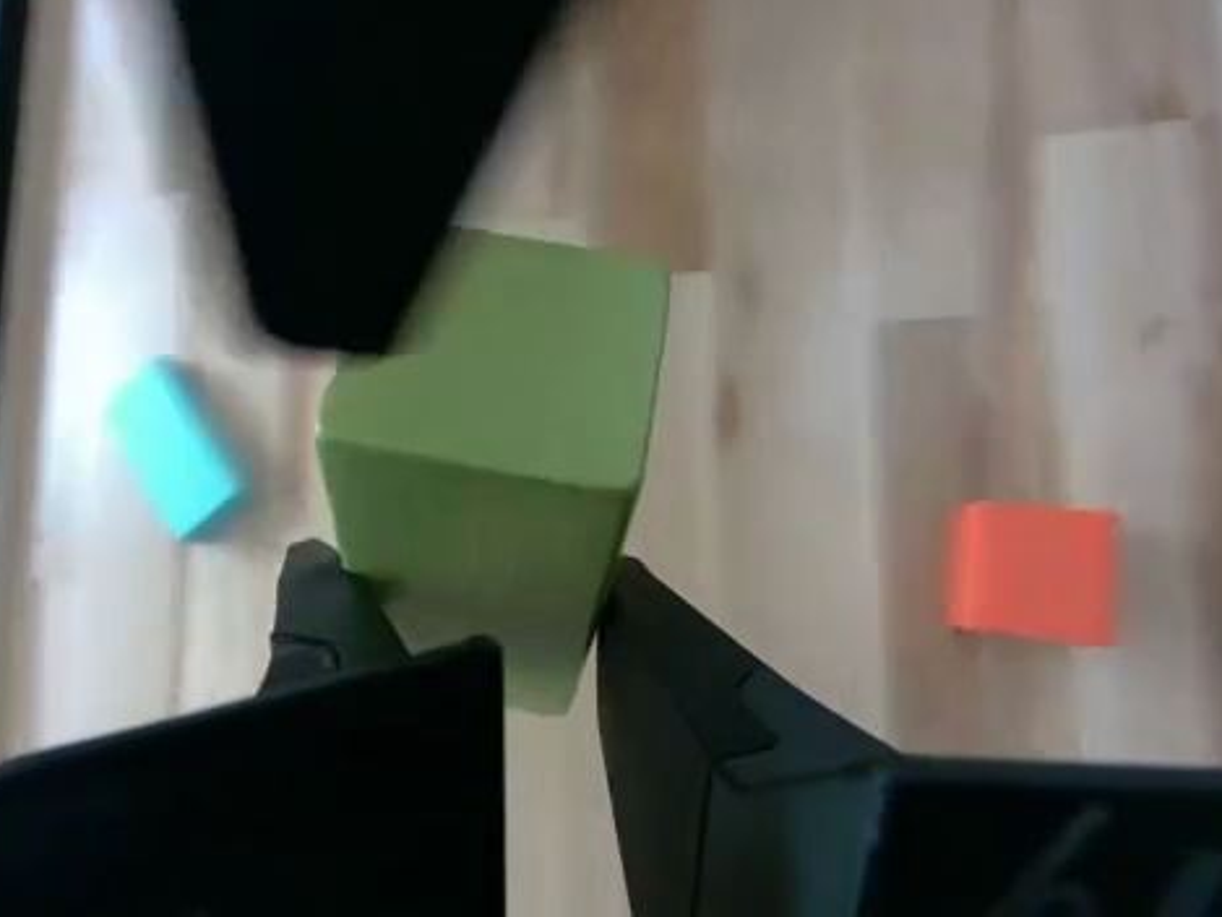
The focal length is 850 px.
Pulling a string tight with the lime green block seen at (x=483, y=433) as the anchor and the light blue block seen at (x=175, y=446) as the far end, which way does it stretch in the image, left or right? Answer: left
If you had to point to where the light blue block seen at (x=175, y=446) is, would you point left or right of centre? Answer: left
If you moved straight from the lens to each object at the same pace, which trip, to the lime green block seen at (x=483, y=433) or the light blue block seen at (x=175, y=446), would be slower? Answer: the light blue block
